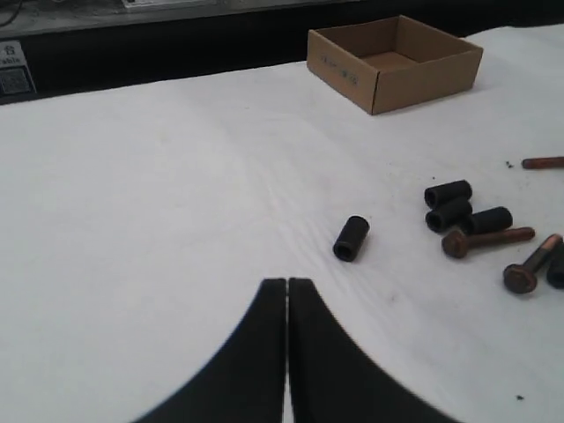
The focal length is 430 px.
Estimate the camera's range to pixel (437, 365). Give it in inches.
9.5 inches
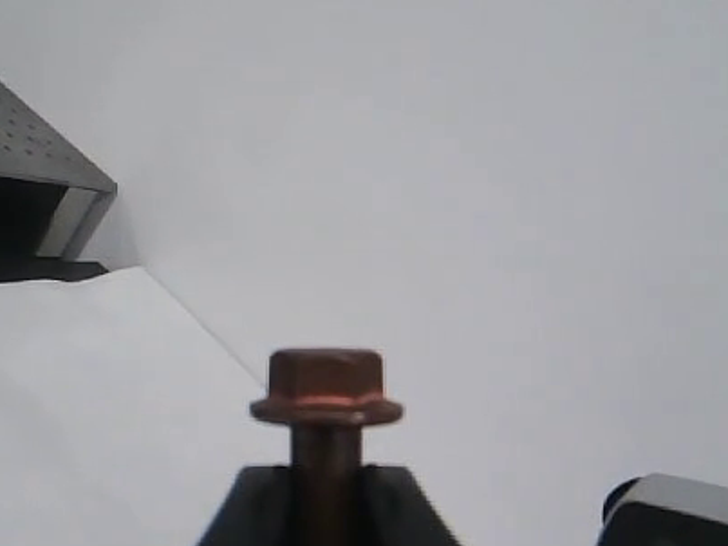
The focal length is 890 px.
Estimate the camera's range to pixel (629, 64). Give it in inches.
24.6 inches
